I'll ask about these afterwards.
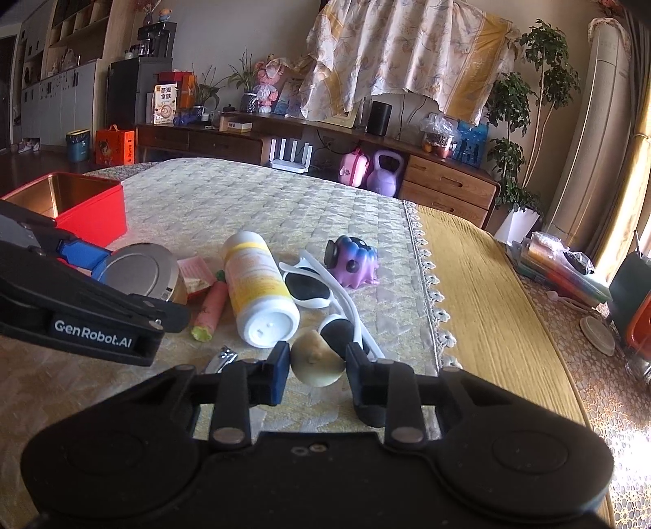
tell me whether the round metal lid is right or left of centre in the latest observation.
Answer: Left
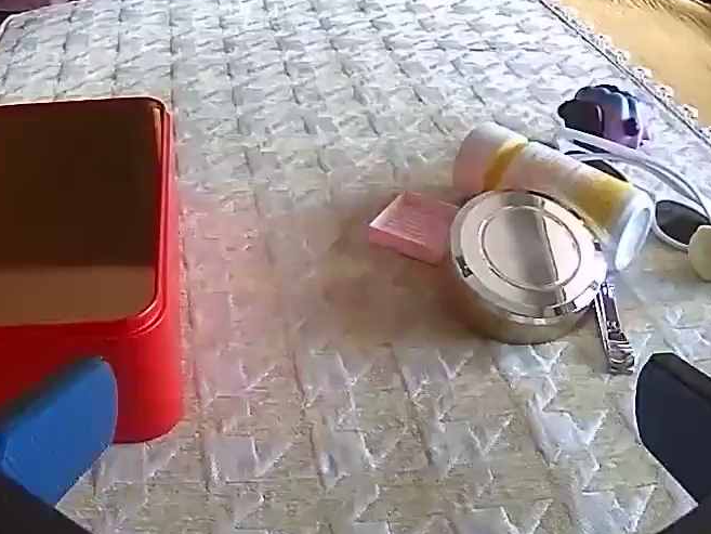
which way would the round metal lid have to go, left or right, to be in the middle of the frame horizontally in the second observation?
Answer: Left
